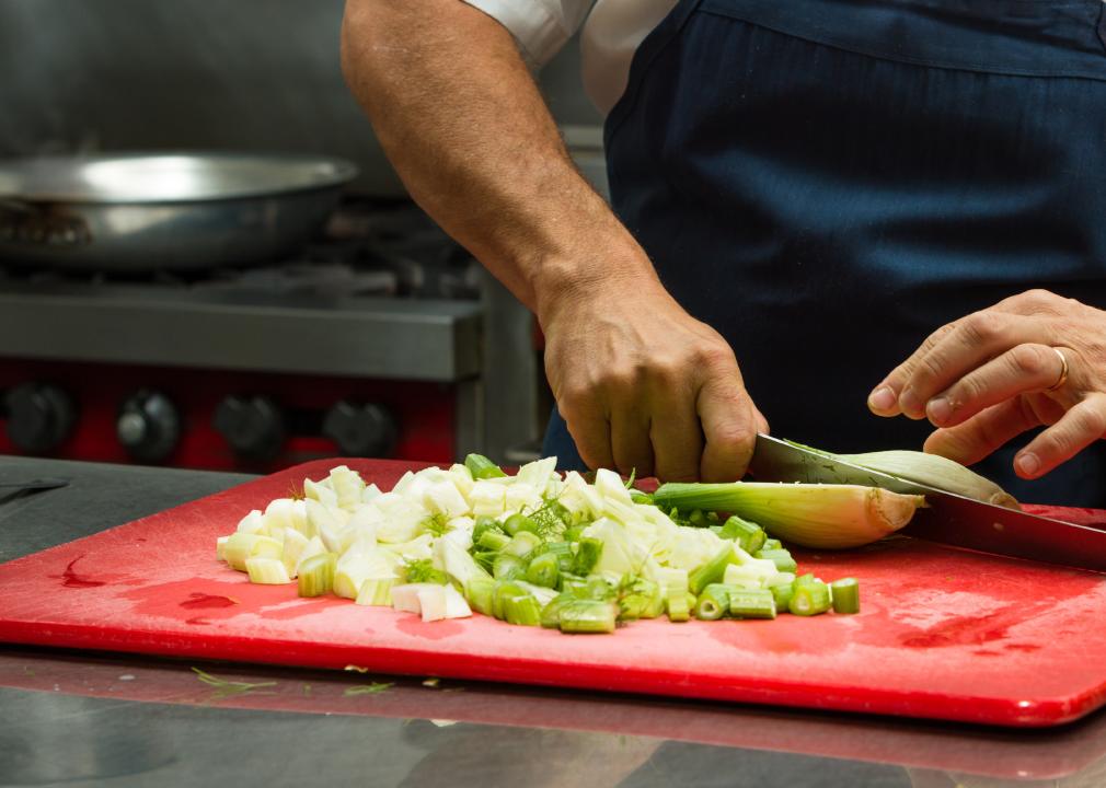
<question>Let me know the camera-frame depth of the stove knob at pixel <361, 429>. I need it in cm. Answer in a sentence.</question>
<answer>The stove knob at pixel <361, 429> sits 196.1 cm from the camera.</answer>
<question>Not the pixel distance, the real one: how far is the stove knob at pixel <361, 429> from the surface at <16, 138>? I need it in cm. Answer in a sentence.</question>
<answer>The distance from the stove knob at pixel <361, 429> to the surface at <16, 138> is 84.3 cm.</answer>
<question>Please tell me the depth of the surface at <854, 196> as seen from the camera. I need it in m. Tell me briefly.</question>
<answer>The depth of the surface at <854, 196> is 1.476 m.</answer>
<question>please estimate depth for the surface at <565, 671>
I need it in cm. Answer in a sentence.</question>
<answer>In camera coordinates, the surface at <565, 671> has a depth of 111.4 cm.</answer>
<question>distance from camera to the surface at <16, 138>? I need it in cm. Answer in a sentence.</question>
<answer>Measured from the camera, the surface at <16, 138> is 262.7 cm away.</answer>
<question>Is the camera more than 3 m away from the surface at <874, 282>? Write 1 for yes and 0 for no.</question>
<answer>0</answer>
